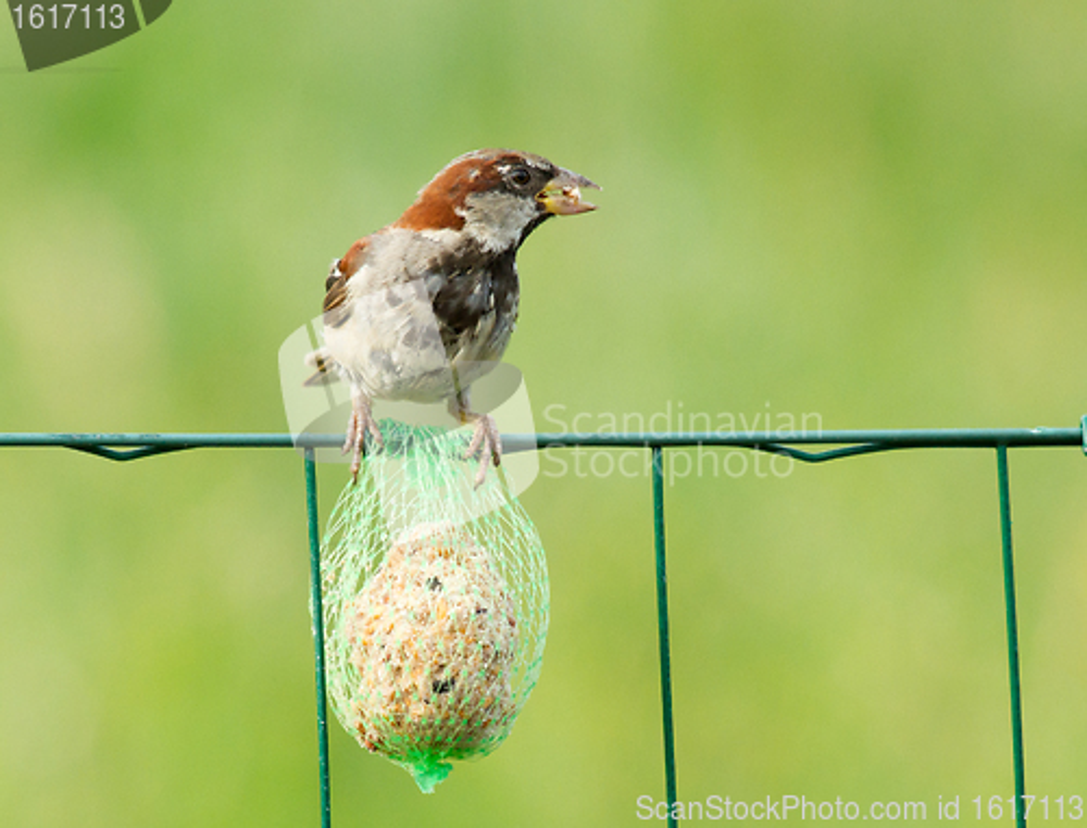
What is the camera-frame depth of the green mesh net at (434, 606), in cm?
445.5
